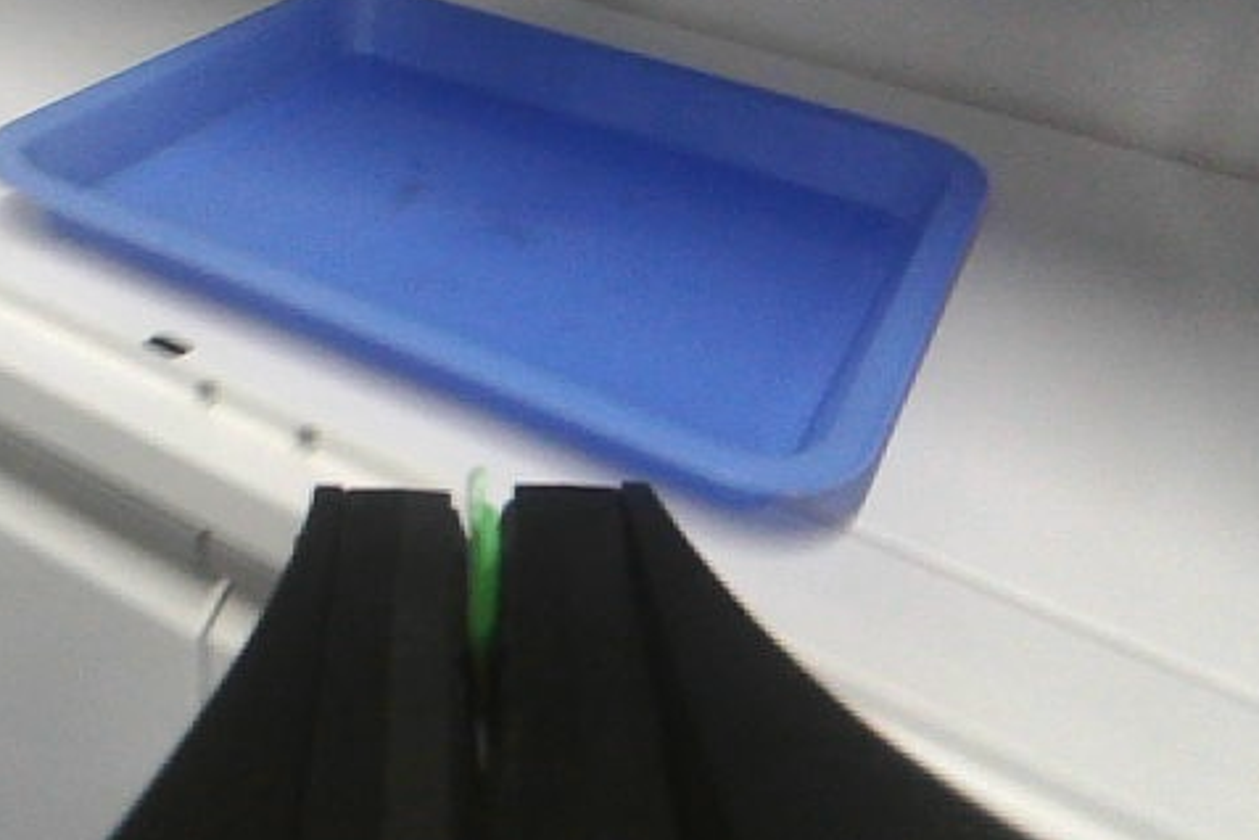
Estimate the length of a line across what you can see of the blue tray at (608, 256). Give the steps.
Actual size ≈ 32.7 cm
Edge pixels: (59, 102), (926, 345)
Size in pixels = sqrt((926 - 59)^2 + (345 - 102)^2) = 900 px
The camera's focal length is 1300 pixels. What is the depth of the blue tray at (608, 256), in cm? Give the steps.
Distance from the camera = focal length * actual size / size in pixels = 1300 * 32.7 / 900 = 47.2 cm
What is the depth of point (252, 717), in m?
0.082
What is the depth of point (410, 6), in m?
0.632
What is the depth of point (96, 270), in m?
0.458
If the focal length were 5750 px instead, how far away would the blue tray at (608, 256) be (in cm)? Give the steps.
Distance from the camera = focal length * actual size / size in pixels = 5750 * 32.7 / 900 = 208.9 cm
